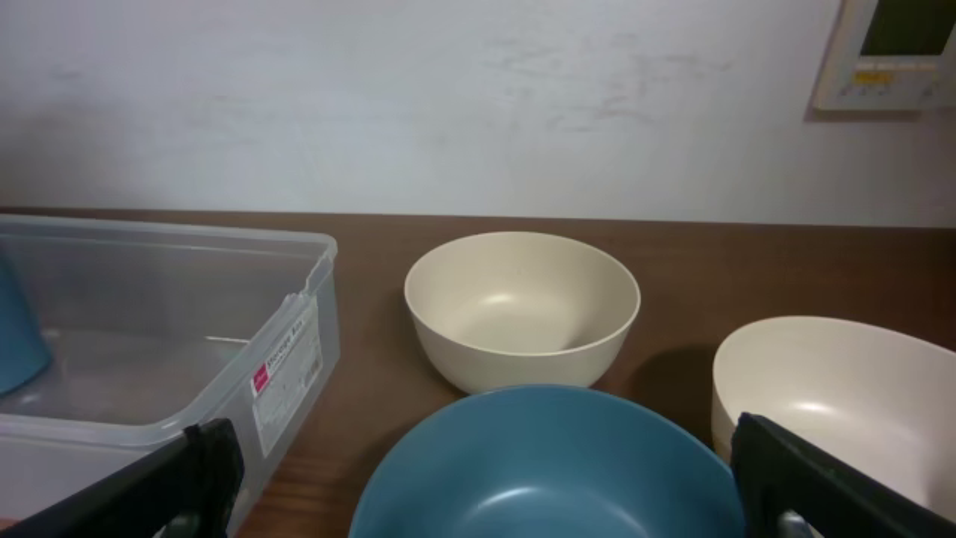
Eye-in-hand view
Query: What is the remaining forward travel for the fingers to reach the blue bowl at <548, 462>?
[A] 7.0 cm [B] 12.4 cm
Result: B
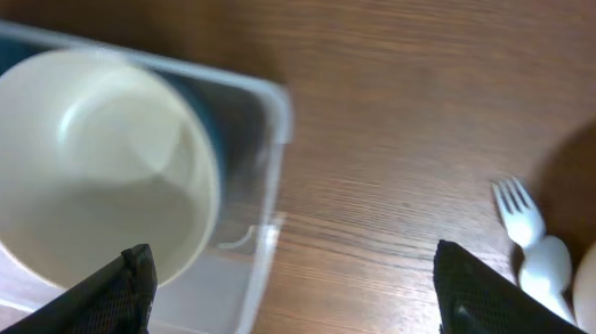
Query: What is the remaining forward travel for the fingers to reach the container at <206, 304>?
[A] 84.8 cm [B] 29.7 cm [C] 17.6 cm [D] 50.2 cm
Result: C
